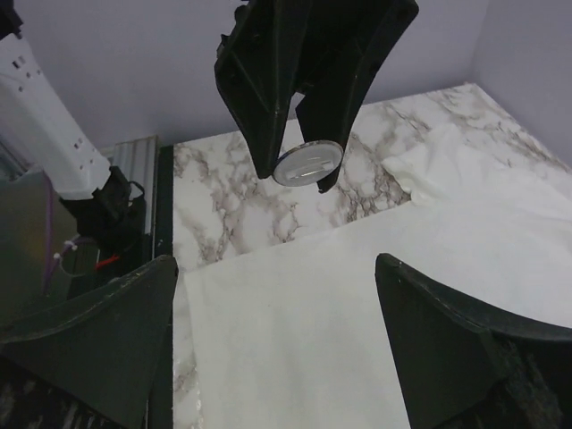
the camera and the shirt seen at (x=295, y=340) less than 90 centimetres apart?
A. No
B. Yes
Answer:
B
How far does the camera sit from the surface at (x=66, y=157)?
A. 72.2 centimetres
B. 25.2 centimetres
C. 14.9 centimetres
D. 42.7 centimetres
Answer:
D
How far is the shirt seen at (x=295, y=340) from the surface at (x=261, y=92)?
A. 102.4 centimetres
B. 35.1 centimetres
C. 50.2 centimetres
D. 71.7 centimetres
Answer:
B
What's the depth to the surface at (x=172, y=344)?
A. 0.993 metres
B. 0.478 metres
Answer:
B
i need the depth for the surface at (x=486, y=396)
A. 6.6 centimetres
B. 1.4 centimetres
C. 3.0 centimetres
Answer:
A
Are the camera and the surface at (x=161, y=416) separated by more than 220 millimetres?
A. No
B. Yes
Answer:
B
